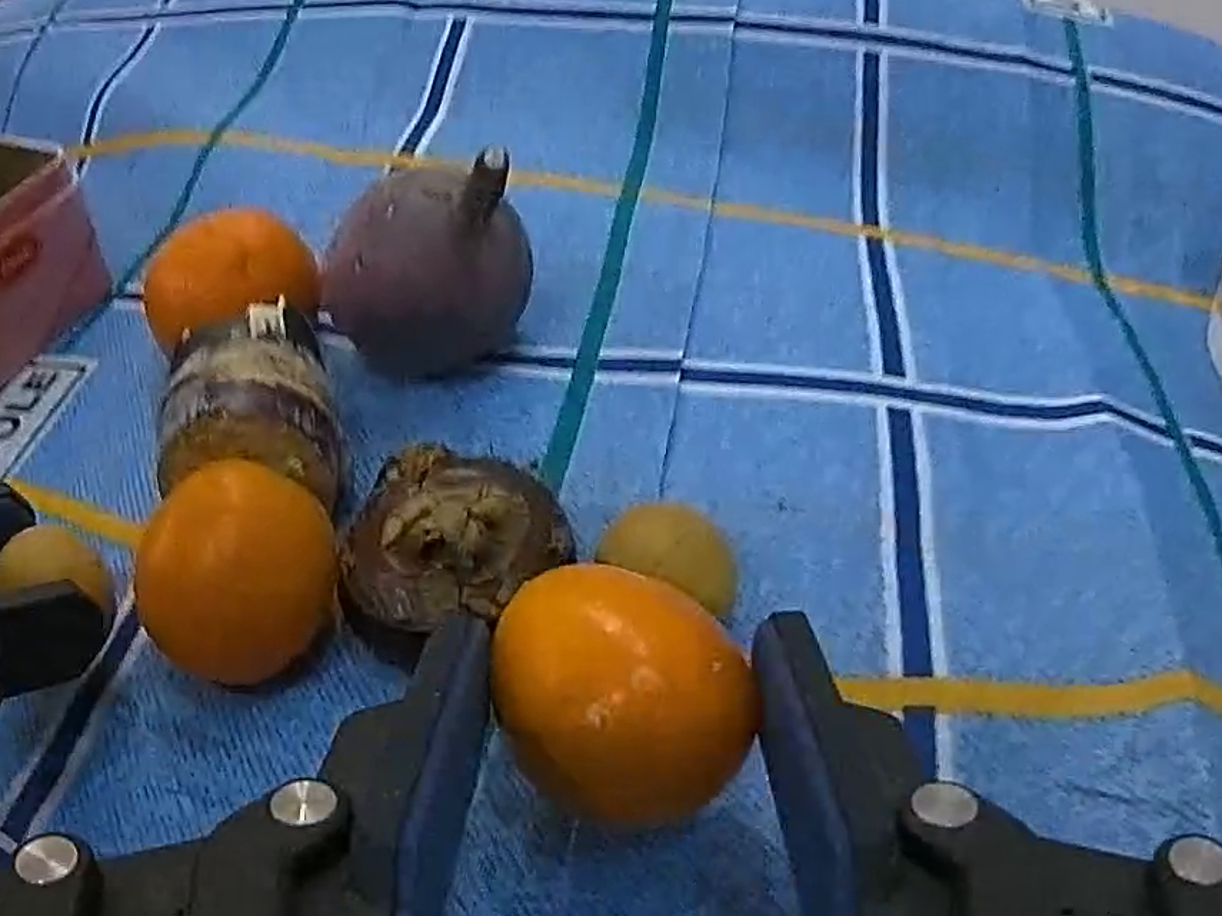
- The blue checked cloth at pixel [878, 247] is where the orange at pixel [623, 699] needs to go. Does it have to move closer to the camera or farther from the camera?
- farther
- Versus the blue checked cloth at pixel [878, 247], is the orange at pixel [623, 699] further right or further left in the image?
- left
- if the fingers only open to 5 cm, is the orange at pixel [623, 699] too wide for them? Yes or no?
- no
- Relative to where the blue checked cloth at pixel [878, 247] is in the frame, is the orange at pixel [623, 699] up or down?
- down
